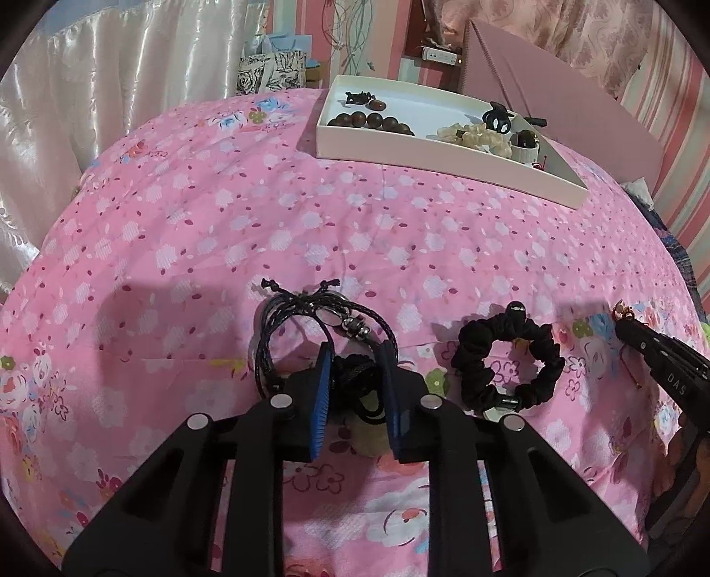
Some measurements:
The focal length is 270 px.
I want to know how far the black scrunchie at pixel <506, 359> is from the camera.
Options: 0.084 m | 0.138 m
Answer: 0.138 m
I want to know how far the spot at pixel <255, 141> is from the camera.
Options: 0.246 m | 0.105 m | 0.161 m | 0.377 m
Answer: 0.246 m
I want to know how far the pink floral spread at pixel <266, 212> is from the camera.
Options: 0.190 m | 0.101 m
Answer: 0.190 m
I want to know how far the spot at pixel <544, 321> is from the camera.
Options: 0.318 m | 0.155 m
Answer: 0.155 m
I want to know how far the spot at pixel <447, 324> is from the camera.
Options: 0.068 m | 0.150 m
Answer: 0.150 m
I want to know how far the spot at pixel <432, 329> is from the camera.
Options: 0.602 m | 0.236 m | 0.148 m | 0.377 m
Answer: 0.148 m
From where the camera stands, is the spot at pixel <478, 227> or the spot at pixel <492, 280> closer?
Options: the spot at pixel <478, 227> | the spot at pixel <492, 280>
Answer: the spot at pixel <492, 280>
